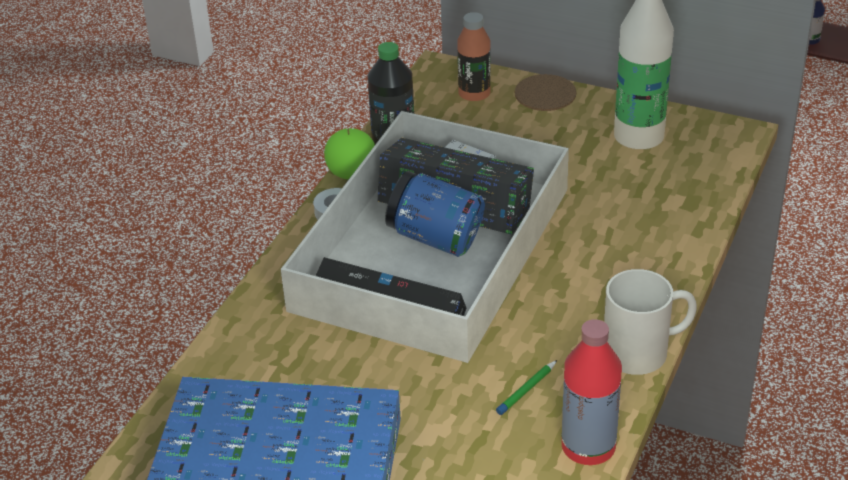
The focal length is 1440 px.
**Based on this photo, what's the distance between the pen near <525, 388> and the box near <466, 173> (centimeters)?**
35 cm or so.

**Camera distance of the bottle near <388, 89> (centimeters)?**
Approximately 211 cm.

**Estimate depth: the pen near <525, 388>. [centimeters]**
About 177 cm.

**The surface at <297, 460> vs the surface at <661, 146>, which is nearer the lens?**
The surface at <297, 460> is nearer the lens.

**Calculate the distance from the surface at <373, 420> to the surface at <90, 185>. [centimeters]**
199 cm or so.

